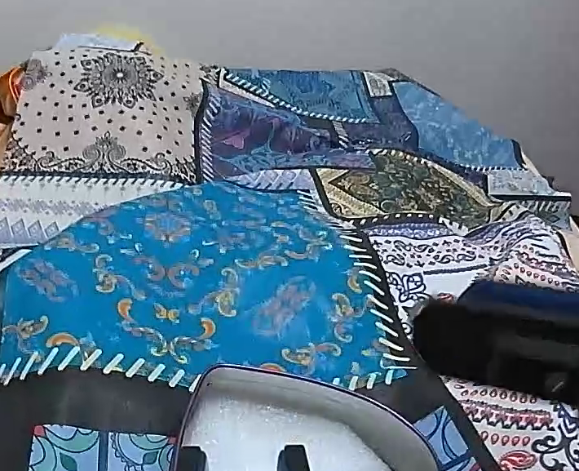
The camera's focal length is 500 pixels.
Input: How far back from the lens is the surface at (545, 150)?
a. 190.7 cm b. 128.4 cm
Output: a.
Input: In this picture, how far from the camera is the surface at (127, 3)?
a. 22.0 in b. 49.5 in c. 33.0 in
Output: b.
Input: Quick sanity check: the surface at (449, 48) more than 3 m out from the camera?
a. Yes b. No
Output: b.
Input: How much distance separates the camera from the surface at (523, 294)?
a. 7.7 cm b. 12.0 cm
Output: b.
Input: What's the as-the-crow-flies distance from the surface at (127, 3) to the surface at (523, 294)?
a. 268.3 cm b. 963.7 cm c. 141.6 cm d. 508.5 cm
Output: c.
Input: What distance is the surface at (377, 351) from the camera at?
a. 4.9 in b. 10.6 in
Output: b.
